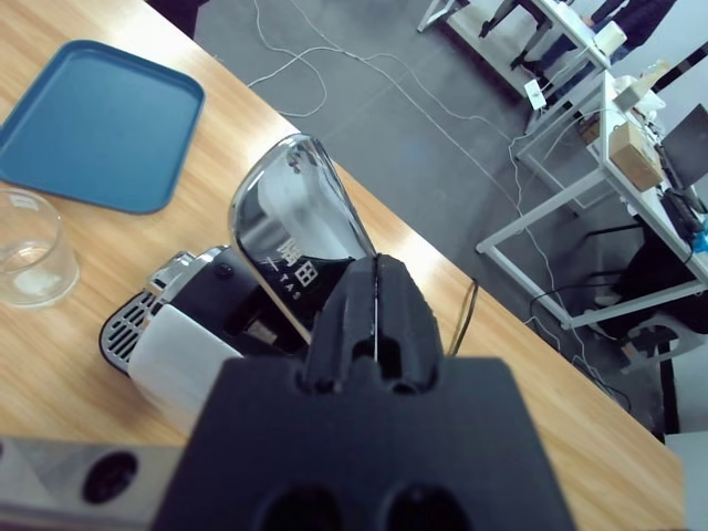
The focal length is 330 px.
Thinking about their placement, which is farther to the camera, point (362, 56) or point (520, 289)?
point (362, 56)

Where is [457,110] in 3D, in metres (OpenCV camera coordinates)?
(0.687, -1.252, 2.397)

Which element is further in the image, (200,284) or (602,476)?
(602,476)

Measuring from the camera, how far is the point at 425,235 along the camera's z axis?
1.69 m

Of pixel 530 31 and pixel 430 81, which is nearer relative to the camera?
pixel 430 81

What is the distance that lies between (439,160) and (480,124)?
77.2 cm

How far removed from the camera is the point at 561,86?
9.106ft

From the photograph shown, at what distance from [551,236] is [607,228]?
2.835ft

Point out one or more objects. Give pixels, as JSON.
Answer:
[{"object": "shiny lever", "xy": [293, 227]}]

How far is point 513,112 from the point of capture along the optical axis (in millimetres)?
2892

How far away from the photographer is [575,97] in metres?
2.71

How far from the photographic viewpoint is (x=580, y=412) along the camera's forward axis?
0.56m

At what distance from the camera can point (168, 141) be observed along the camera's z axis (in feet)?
1.30

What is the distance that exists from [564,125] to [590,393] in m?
3.38

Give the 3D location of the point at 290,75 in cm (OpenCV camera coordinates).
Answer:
(-37.5, -105.8, 168.5)

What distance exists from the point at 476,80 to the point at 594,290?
77.17 inches

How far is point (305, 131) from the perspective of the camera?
5.177ft

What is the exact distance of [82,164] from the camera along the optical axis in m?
0.34
